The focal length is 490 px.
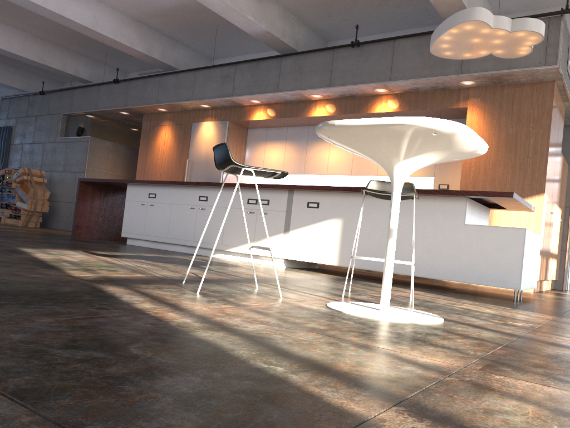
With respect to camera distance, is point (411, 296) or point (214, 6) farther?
point (214, 6)

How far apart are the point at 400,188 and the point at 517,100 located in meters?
4.71

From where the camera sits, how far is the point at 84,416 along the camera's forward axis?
82cm

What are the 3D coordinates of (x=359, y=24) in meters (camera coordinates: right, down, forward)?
(0.88, -3.28, 8.08)

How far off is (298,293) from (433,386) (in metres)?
1.91

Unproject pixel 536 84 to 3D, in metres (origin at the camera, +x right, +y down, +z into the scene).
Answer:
(2.99, -1.82, 6.39)

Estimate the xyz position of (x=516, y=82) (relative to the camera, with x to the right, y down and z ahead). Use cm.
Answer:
(277, -187, 649)

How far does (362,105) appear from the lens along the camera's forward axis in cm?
780

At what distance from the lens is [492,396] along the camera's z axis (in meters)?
1.22

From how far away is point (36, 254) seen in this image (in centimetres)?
386

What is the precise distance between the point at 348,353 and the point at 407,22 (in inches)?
292

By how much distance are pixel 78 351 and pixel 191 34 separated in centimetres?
909

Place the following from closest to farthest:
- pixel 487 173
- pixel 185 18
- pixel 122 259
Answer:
pixel 122 259 → pixel 487 173 → pixel 185 18

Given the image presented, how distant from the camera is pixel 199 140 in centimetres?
964

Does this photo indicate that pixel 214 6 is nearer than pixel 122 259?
No

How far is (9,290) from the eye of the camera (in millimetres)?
2020

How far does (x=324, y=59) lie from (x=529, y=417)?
23.8ft

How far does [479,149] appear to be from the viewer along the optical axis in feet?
8.42

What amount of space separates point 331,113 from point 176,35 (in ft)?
11.9

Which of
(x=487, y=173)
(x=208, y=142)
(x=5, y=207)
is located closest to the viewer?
(x=487, y=173)

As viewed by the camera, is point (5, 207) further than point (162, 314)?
Yes

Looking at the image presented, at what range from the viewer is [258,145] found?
9612mm

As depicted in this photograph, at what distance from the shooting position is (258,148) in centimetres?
961
